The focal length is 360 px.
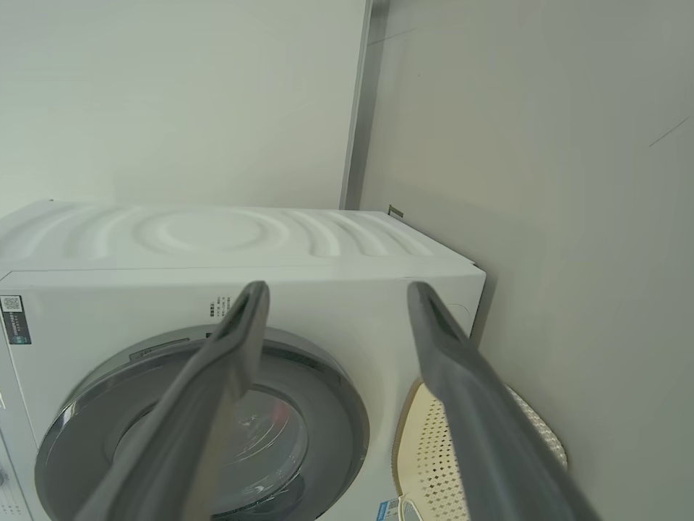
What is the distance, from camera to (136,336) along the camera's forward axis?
16.79 inches

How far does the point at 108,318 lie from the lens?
0.406 metres

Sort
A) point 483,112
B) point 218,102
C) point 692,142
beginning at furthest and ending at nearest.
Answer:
point 218,102, point 483,112, point 692,142

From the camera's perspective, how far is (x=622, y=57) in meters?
0.427

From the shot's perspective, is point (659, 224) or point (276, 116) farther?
point (276, 116)

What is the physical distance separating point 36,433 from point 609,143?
0.794m

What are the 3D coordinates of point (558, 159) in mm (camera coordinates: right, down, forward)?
(287, -137, 505)

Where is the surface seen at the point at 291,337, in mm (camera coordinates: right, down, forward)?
(-79, 109, 488)

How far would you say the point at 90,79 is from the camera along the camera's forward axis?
0.779 meters

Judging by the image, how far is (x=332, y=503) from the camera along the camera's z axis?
0.589m

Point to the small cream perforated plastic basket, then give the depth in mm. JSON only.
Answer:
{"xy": [423, 455], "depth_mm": 621}

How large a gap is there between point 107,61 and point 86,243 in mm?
544

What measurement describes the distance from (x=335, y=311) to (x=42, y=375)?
375mm

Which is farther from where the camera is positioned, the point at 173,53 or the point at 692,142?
the point at 173,53

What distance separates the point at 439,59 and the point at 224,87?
0.507 m

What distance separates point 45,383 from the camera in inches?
15.30

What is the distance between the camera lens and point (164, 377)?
41.6cm

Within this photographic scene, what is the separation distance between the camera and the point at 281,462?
0.590 meters
